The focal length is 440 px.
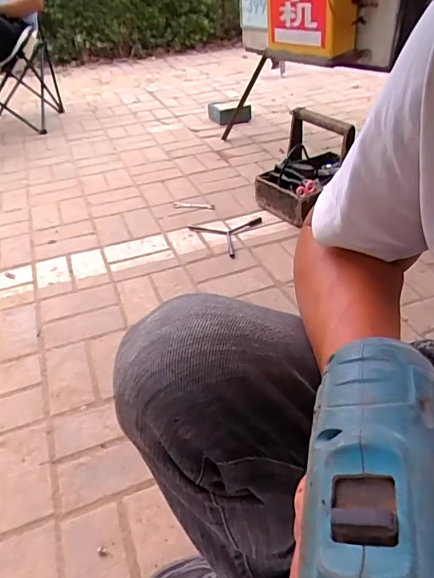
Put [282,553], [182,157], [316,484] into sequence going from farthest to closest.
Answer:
[182,157]
[282,553]
[316,484]

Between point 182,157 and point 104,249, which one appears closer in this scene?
point 104,249

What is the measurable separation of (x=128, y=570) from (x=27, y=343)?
22.37 inches

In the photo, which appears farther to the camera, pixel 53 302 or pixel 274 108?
pixel 274 108

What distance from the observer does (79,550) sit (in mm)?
656

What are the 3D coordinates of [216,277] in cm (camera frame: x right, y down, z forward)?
(-0.1, -3.1, 119.1)

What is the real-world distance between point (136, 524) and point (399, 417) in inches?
25.46

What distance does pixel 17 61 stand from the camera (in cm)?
230.0

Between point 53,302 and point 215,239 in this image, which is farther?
point 215,239

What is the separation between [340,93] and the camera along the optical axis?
2563 mm

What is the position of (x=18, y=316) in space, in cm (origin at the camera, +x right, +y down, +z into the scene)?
(-49.5, 7.0, 110.0)

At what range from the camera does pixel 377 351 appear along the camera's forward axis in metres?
0.164

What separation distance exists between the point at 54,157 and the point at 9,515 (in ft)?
5.836

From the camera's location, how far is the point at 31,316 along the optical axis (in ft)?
3.598

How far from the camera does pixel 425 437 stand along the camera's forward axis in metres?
0.141

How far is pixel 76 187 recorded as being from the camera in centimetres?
177.2

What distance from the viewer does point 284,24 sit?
1749mm

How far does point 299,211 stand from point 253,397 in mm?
1108

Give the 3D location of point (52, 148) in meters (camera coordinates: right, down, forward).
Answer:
(-0.825, -0.702, 2.207)

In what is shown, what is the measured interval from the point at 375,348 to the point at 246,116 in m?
2.195

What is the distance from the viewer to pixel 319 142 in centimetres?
201.7

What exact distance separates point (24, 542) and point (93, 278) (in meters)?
0.685

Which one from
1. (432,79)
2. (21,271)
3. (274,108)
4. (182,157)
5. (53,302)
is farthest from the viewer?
(274,108)
